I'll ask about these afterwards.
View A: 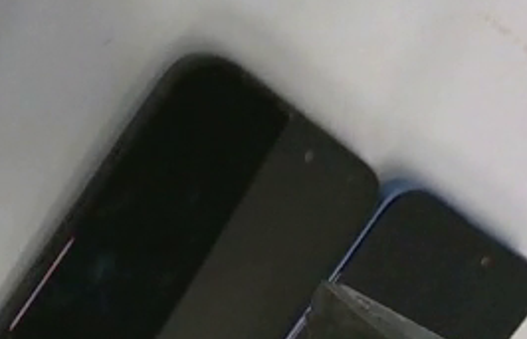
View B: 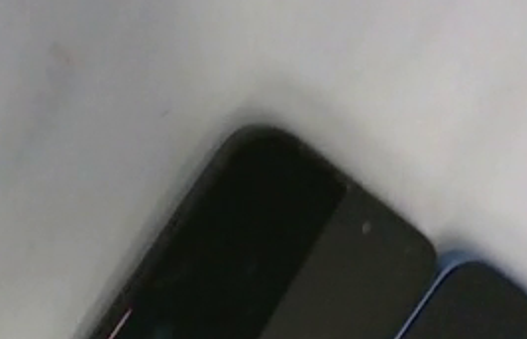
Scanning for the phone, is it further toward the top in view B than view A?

No.

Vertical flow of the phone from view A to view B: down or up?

Down.

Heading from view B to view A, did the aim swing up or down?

Down.

